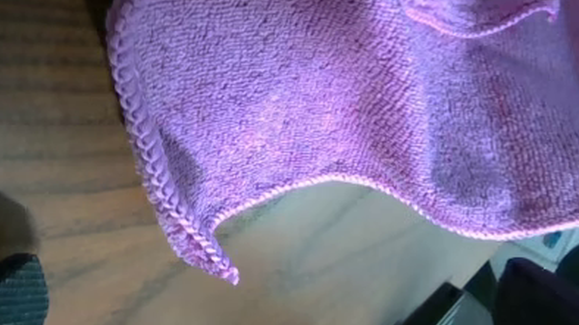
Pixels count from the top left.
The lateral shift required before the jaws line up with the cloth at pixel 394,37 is thirty-seven millimetres to the right.
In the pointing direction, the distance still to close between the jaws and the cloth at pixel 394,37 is fifty-nine millimetres.
